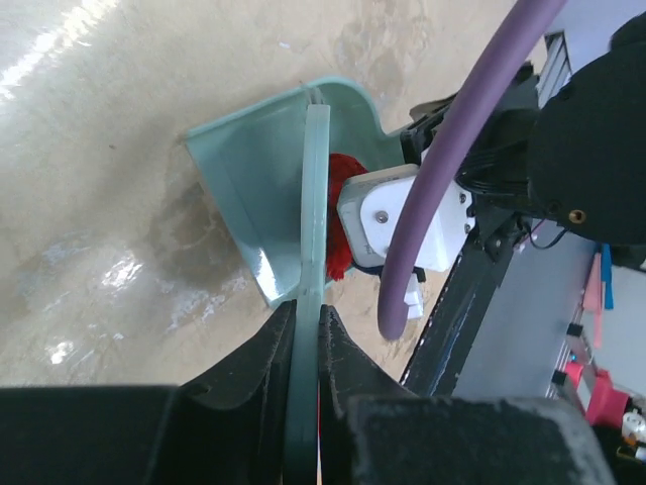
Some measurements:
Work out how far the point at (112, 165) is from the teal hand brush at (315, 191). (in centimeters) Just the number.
13.2
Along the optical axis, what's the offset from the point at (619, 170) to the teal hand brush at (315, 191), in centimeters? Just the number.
3.9
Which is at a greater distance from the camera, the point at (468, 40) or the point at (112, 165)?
point at (468, 40)
